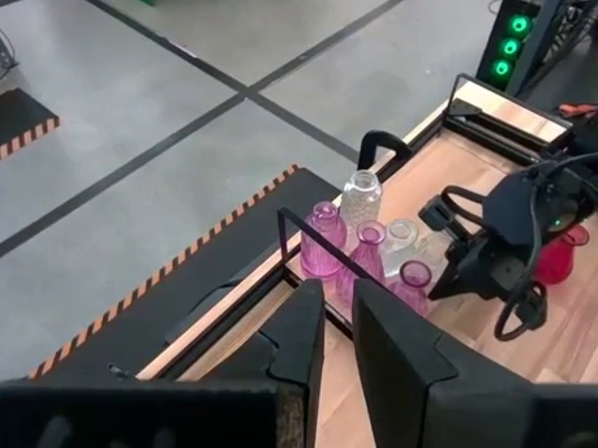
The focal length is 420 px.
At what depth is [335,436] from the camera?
52.5 cm

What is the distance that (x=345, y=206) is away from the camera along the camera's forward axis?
58.0cm

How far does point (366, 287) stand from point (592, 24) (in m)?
3.088

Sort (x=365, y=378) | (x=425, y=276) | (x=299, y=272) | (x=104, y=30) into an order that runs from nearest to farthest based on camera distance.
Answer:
(x=365, y=378) < (x=425, y=276) < (x=299, y=272) < (x=104, y=30)

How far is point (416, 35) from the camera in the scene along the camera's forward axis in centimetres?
277.6

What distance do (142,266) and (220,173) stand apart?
1.852 feet

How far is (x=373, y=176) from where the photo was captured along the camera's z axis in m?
0.558

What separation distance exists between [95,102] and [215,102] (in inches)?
25.83

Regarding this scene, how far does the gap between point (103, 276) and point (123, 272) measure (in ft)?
0.243

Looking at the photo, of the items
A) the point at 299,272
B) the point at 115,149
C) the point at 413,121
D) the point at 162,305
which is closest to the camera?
the point at 299,272

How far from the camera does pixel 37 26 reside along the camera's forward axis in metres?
2.779

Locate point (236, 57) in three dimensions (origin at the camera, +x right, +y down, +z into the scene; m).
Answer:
(-0.382, -1.014, 2.575)

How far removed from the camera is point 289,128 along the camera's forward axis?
2.174 meters

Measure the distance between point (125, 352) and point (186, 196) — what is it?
0.730 metres

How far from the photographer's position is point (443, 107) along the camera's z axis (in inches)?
36.27

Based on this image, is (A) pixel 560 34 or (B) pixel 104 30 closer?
(A) pixel 560 34

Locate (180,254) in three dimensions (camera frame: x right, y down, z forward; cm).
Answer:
(-47.8, 12.3, 170.6)

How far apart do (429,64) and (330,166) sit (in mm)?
1119

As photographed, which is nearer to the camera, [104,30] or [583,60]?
[583,60]

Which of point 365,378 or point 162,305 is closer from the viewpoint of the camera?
point 365,378

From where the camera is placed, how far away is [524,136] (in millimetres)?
829

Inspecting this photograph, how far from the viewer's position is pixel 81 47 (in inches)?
103.72

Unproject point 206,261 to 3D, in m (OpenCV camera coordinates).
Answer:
(-0.362, 0.145, 1.656)
